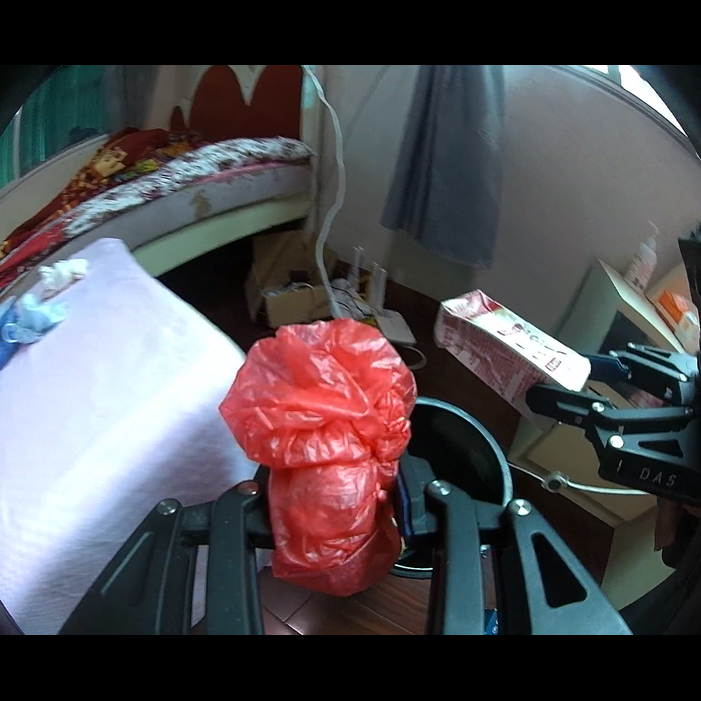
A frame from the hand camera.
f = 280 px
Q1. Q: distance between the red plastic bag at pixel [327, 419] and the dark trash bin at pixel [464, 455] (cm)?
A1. approximately 38.3 centimeters

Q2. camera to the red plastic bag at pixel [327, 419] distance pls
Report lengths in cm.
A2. approximately 7.7 centimeters

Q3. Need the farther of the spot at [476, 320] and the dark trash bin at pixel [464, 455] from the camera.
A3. the dark trash bin at pixel [464, 455]

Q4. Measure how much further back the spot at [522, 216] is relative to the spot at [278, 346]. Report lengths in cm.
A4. approximately 47.6 centimeters

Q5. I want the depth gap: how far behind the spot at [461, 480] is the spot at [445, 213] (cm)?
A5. approximately 14.5 centimeters

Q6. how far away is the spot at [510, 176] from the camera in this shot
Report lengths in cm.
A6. approximately 52.4 centimeters

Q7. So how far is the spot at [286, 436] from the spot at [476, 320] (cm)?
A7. approximately 14.1 centimeters

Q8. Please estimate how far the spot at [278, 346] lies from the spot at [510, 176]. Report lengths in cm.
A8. approximately 76.7 centimeters

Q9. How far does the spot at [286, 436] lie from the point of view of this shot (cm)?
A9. approximately 7.3 centimeters

